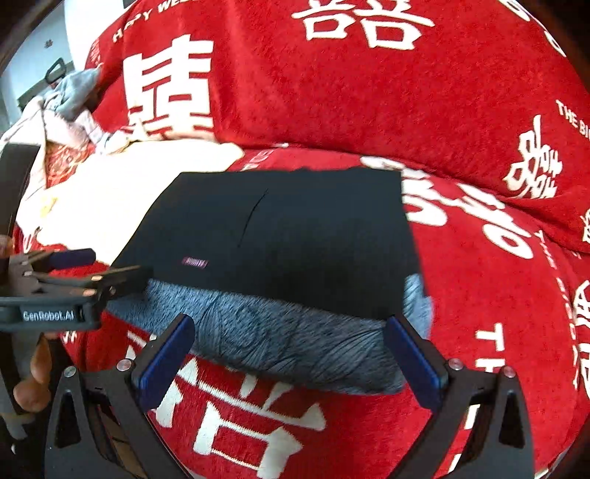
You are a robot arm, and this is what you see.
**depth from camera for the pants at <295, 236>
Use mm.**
about 171 mm

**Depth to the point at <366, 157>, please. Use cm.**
about 39.7 cm

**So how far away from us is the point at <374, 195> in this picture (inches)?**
about 7.4 in

